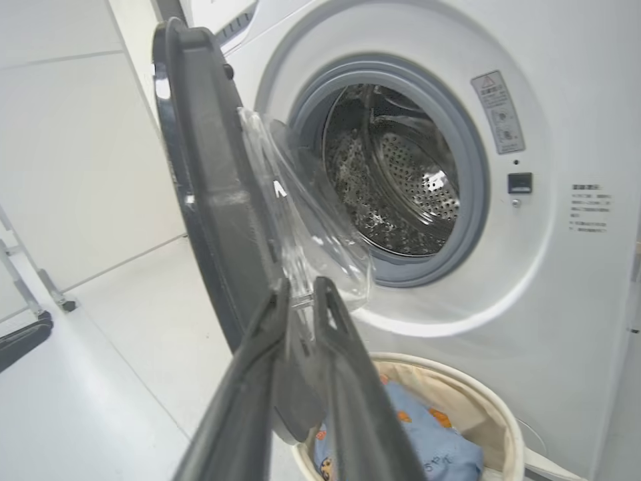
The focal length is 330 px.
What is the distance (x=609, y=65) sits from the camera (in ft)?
0.849

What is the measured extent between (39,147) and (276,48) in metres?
1.670

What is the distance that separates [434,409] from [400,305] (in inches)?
6.40

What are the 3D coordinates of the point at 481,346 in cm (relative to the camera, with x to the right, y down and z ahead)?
(22.0, 14.6, 46.2)

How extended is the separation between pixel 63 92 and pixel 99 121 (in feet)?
0.666

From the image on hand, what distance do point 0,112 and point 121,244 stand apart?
0.855 m

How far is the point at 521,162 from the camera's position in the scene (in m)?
0.349

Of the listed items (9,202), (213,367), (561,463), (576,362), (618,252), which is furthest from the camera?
(9,202)

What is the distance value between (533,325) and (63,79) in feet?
6.904

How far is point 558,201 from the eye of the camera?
0.324 m

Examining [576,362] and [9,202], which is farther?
[9,202]

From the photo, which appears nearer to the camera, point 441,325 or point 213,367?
point 441,325

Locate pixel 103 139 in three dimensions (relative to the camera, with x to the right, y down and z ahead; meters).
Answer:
(-1.193, -0.556, 1.719)

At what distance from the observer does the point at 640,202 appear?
11.24 inches

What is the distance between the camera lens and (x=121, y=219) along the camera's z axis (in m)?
1.869

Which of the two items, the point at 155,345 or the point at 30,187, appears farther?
the point at 30,187

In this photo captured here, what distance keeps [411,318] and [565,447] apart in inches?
10.11

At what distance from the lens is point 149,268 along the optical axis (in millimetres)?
1969

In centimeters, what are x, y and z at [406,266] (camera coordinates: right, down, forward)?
(13.9, 4.2, 54.3)

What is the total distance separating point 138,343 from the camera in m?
1.207

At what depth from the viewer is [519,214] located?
0.372m

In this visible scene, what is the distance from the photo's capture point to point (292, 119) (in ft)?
1.726

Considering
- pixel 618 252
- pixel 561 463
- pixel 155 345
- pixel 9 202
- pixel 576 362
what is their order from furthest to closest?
pixel 9 202 > pixel 155 345 > pixel 561 463 > pixel 576 362 > pixel 618 252
